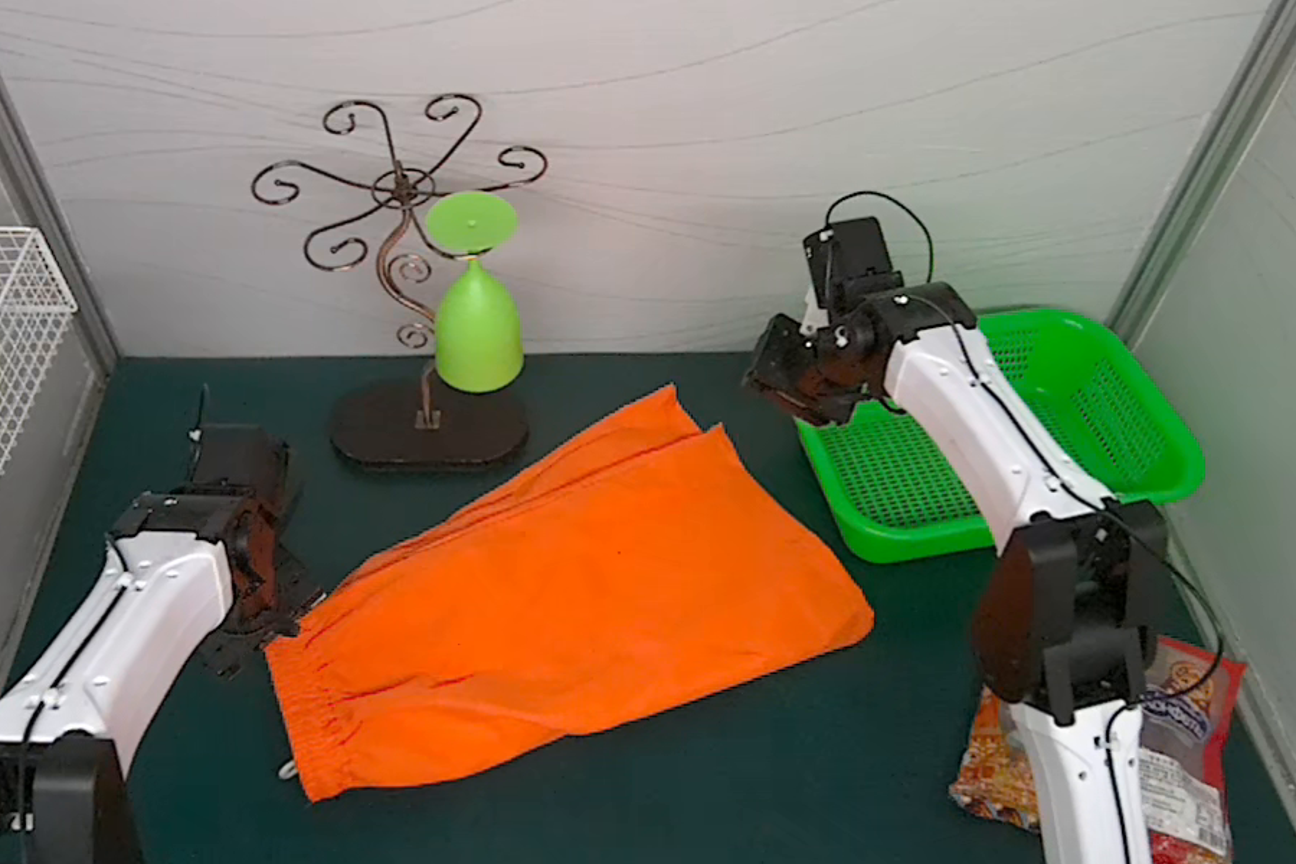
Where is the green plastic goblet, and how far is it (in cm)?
(480, 346), 94.0 cm
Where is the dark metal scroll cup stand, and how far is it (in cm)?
(429, 424), 115.0 cm
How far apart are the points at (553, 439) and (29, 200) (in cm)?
58.2
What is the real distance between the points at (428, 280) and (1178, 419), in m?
0.764
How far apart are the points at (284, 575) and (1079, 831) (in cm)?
58.3
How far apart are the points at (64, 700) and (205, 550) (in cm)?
13.7
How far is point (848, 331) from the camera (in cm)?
77.7
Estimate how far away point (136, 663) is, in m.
0.527
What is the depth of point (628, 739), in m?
0.922
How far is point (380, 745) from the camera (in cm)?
88.7
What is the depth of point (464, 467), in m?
1.120
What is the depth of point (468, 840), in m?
0.898
